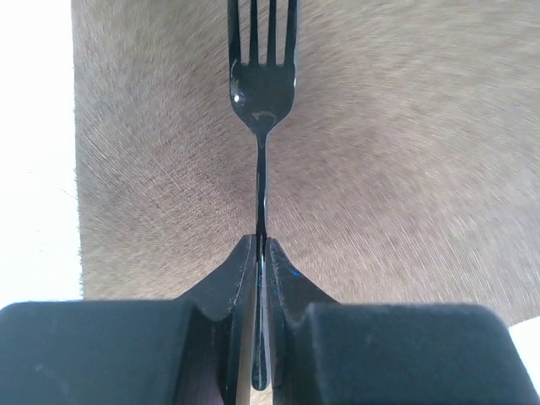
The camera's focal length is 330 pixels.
Point (201,45) is at a depth of 14 cm.
Point (440,94) and point (251,31) sit about 8 cm from each other.
The z-distance from the camera to the napkin at (380,169) is 16 cm.
When the fork at (261,93) and point (133,200) are compared by distance to the camera, the closer is the fork at (261,93).
The photo places point (111,55) at a depth of 14 cm.
Between point (251,31) and point (440,94), the one lying at greater depth is point (440,94).
The depth of point (509,180) is 15 cm.
